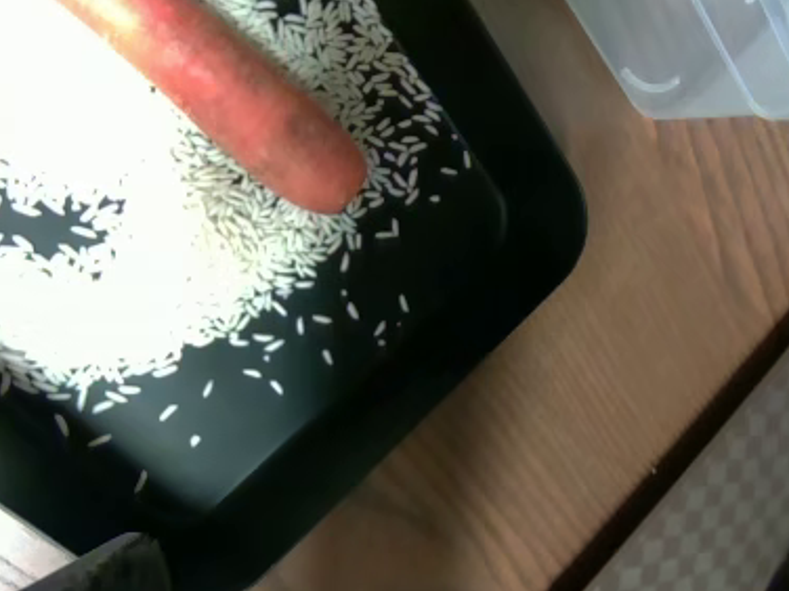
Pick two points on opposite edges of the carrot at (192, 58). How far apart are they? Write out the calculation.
Actual size ≈ 2.7 cm
Opposite edges: (163, 91), (226, 21)
Size in pixels = √((226 − 163)² + (91 − 21)²) = 94 px
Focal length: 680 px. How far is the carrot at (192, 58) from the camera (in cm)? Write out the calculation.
Distance from the camera = focal length × actual size / size in pixels = 680 × 2.7 / 94 = 19.5 cm
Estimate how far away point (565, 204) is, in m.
0.24
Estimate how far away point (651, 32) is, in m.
0.24
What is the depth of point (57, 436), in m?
0.20
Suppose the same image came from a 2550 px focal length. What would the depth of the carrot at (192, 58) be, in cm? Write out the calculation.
Distance from the camera = focal length × actual size / size in pixels = 2550 × 2.7 / 94 = 73.2 cm
